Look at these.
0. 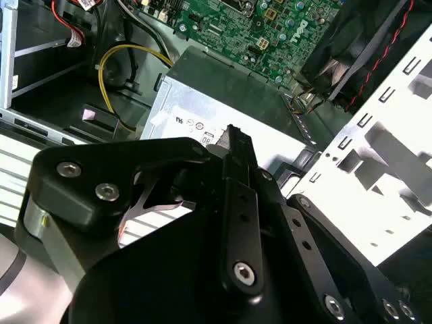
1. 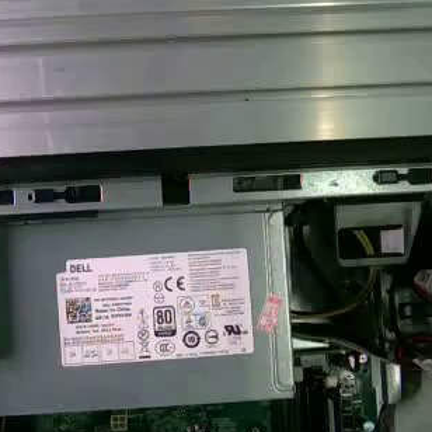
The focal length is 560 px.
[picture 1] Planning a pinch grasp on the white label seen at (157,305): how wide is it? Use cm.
4.2cm.

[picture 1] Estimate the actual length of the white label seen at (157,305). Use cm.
7.7cm.

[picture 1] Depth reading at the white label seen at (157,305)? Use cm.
22.4cm.

